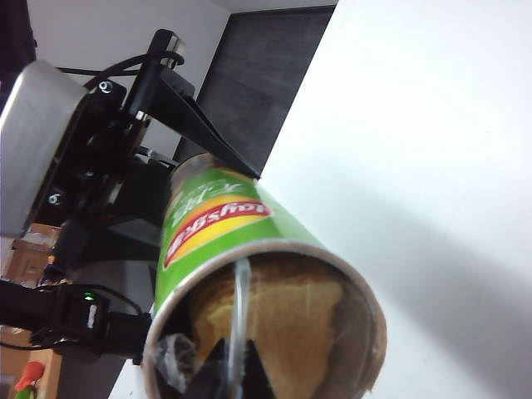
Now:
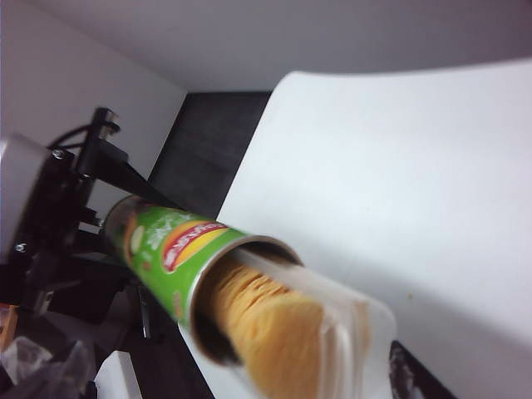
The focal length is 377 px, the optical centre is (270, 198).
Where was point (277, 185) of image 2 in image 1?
[348, 110]
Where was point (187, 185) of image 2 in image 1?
[232, 115]
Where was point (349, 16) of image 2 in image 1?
out of view
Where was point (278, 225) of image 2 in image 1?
[349, 158]
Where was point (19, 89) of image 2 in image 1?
[62, 14]
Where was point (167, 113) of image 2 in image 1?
[210, 37]
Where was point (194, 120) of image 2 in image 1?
[239, 45]
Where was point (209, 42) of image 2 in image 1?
out of view
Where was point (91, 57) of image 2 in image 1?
out of view
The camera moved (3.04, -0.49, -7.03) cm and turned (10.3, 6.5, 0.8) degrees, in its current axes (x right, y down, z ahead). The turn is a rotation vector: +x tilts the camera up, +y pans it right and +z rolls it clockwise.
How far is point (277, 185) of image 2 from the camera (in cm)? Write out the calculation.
Same point in image 1: (348, 110)
Lens distortion: small
With the camera's turn undone = (348, 110) rotated by (-10.3, -6.5, -0.8) degrees = (302, 179)
Parallax in x = 302 - 277 = 25 px
Pixels from centre = 302 - 270 = 32 px
Depth = (focal length · move right - pixels from centre · move ahead) / parallax = (377 · 3.04 - 32 · (-7.03)) / 25 = (1146.08 - (-224.96)) / 25 = 1371.04 / 25 = 54.8 cm
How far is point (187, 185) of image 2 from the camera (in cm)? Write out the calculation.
Same point in image 1: (232, 115)
Lens distortion: small
With the camera's turn undone = (232, 115) rotated by (-10.3, -6.5, -0.8) degrees = (189, 184)
Parallax in x = 189 - 187 = 2 px, too small to triangulate
Estimated depth ≈ 290.3 cm
